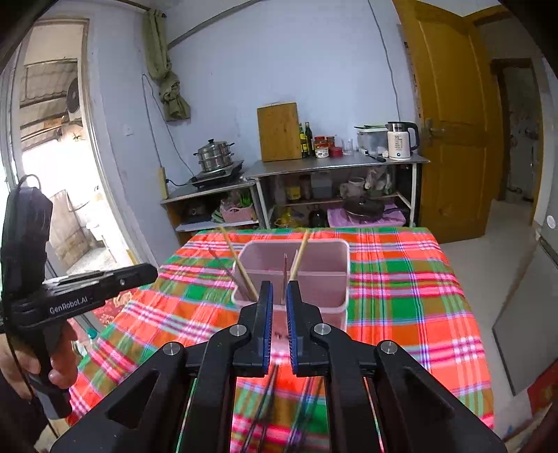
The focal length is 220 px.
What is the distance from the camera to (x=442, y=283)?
0.30 meters

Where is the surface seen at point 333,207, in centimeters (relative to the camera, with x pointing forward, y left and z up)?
(158.8, -42.8, 20.4)

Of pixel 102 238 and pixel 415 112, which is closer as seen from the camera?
pixel 415 112

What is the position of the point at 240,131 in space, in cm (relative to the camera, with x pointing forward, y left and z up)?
(156.5, 29.4, 81.7)

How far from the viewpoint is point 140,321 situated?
1.234ft

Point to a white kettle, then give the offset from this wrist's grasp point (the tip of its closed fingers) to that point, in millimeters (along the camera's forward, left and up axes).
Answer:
[399,141], offset (890, -708, 576)

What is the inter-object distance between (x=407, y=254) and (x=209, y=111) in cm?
172.5

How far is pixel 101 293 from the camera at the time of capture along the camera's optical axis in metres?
0.11

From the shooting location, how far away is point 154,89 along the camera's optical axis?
1.19 meters

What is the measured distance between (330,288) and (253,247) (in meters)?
0.13

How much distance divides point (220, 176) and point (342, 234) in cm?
98.4

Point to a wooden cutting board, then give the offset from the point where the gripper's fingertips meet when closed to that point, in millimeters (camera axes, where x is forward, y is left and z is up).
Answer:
[279,131], offset (1345, -16, 797)

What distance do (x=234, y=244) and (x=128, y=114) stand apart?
1.26 metres

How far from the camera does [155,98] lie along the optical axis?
1.22 meters

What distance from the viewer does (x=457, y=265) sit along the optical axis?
114.9 cm

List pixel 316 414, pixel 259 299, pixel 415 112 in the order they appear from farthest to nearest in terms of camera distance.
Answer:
1. pixel 415 112
2. pixel 316 414
3. pixel 259 299

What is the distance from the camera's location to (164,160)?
1.39m

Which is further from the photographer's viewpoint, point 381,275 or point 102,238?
point 102,238

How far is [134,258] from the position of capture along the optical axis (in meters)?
1.32

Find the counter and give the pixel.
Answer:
[343, 165]

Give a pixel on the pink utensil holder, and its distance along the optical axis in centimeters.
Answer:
[327,275], 25.5 centimeters
